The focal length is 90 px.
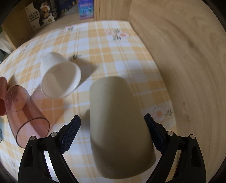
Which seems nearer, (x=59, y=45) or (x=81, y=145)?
(x=81, y=145)

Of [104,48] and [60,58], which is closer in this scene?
[60,58]

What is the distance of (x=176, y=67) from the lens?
0.124 m

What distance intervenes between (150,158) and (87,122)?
0.332 ft

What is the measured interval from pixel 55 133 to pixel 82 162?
0.259ft

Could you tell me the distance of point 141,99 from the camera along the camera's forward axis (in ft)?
0.487

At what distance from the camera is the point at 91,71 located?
15.9 centimetres

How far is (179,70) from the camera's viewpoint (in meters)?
0.118

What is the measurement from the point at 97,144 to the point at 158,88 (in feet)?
0.499

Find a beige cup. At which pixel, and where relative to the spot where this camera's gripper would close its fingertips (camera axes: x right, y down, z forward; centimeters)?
(117,124), offset (0.4, -0.9, -5.6)

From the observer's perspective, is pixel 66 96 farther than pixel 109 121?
Yes

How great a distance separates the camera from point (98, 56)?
0.573 ft

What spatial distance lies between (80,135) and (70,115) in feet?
0.120

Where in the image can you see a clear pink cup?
(25,112)

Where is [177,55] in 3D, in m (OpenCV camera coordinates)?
(0.120, -0.070, 0.115)

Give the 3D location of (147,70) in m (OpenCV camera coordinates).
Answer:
(0.077, -0.051, 0.174)

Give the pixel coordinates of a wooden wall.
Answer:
(190, 56)

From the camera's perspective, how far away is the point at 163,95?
6.14 inches

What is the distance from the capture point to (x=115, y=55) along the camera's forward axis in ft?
0.590

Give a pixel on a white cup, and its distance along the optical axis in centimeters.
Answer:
(60, 78), 11.4 centimeters

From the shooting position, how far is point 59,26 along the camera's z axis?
0.806ft
